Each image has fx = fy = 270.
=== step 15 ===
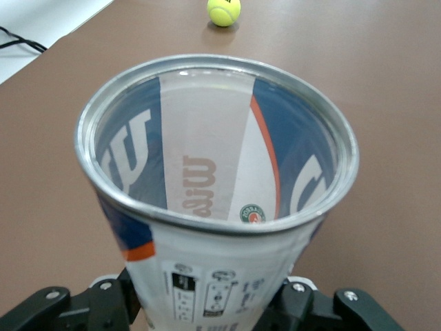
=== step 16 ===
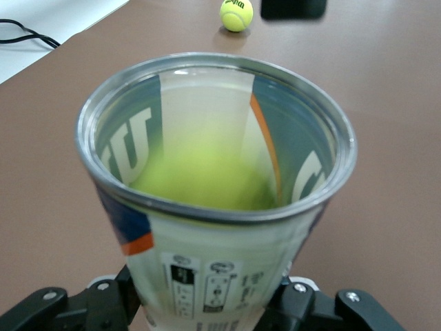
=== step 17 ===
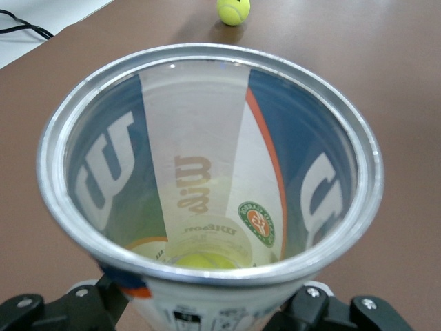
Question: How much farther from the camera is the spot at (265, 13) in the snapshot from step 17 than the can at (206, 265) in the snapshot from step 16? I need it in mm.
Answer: 538 mm

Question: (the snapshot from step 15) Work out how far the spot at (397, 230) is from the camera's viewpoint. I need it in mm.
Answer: about 288 mm

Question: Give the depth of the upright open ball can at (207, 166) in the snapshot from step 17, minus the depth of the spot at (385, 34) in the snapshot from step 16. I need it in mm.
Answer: -445 mm

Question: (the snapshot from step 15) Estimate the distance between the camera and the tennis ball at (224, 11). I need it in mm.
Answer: about 536 mm

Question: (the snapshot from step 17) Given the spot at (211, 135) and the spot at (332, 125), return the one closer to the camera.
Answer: the spot at (332, 125)

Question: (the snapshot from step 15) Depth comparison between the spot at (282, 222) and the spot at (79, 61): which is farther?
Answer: the spot at (79, 61)

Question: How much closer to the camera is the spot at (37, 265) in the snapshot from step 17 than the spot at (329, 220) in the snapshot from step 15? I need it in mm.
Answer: 59 mm

